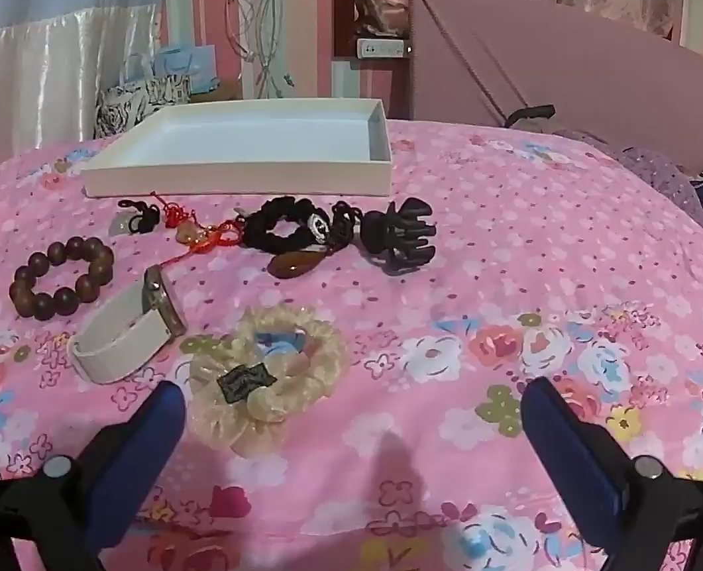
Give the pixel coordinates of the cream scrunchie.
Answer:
(261, 379)

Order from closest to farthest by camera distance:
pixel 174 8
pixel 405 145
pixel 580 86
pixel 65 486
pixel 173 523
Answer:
1. pixel 65 486
2. pixel 173 523
3. pixel 405 145
4. pixel 174 8
5. pixel 580 86

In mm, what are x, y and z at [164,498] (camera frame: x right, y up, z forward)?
(-79, -92, 144)

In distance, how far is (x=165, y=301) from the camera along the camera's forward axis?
20.5cm

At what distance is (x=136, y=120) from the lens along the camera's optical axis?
78.6 centimetres

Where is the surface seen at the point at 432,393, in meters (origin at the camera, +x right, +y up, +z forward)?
(0.040, -0.054, 0.195)

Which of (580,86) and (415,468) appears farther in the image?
(580,86)

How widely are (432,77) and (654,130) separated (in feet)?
3.043

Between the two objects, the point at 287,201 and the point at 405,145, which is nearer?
the point at 287,201

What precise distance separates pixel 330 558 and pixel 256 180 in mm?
317

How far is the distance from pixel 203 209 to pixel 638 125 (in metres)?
1.524

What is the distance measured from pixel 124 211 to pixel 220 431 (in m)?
0.275

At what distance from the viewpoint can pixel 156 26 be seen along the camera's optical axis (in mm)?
1000

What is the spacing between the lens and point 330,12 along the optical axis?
104.1 cm

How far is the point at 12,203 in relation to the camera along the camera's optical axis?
0.341 meters

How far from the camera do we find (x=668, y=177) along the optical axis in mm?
813

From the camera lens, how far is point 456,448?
16.9 cm

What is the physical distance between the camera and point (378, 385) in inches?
7.88
